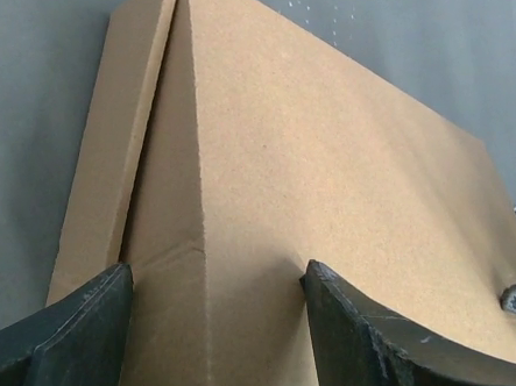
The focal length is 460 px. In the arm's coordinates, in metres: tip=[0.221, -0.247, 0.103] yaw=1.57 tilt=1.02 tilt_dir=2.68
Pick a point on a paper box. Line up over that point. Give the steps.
Paper box: pixel (336, 169)
Going straight down, the gripper lands at: (216, 274)
Offset right in the picture ≈ 0.055 m
Offset up in the picture ≈ 0.037 m
Picture right, in the arm's axes = (cos(yaw), sin(yaw)) = (cos(1.57), sin(1.57)) = (0.001, 1.000)
Picture up, in the arm's axes = (-sin(yaw), cos(yaw)) = (-1.000, 0.001)
Move = offset right × picture right + offset up × picture up = 0.055 × (0.001, 1.000) + 0.037 × (-1.000, 0.001) = (-0.037, 0.055) m
New position = tip + move = (0.221, -0.247) + (-0.037, 0.055) = (0.184, -0.192) m
Distance to move = √((-0.037)² + 0.055²) = 0.066 m
Lined up before the move (within 0.02 m)? 0.066 ≥ 0.02, so no
